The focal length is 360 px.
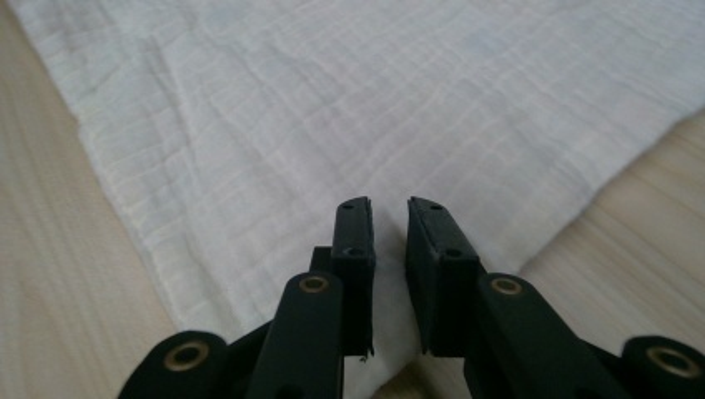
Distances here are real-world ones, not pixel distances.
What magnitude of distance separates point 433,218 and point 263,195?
6.7 cm

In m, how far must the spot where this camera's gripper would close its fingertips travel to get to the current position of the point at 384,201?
0.009

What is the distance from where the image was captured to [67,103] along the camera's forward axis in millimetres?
154

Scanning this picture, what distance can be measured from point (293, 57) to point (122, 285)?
11.0cm

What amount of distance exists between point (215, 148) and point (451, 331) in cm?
10.8

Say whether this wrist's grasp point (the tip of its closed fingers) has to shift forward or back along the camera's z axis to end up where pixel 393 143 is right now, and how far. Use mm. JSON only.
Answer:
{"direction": "forward", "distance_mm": 21}

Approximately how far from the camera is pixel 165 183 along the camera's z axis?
13.2 centimetres

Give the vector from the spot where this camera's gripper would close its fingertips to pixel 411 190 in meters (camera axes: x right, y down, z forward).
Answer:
(0.012, -0.010, 0.012)

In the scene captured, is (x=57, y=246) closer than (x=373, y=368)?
No

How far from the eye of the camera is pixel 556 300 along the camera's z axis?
0.10 metres

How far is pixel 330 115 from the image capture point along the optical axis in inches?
5.56

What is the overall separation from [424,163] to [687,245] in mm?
83

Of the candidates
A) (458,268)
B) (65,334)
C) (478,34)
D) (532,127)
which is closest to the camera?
(458,268)

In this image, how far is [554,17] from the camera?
0.16m

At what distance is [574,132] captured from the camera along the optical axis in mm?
130

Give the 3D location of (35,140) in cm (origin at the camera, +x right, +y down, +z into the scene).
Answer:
(-12.8, -2.4, 14.6)

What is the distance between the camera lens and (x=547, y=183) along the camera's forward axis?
0.400ft

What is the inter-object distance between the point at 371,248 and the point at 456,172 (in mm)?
65

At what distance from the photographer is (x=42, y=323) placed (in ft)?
0.37

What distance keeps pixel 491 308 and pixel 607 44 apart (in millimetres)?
145

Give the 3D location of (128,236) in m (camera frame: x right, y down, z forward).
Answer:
(-0.077, 0.013, 0.124)

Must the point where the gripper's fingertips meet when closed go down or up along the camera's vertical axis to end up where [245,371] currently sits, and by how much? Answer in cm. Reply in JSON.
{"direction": "down", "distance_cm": 2.3}

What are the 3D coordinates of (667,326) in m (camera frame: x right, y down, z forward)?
(0.088, 0.036, 0.100)

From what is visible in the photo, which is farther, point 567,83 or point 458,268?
point 567,83

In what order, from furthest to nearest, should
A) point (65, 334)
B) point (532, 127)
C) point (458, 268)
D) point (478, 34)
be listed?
point (478, 34)
point (532, 127)
point (65, 334)
point (458, 268)

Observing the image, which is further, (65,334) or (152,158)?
(152,158)

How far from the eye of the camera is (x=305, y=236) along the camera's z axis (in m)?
0.12
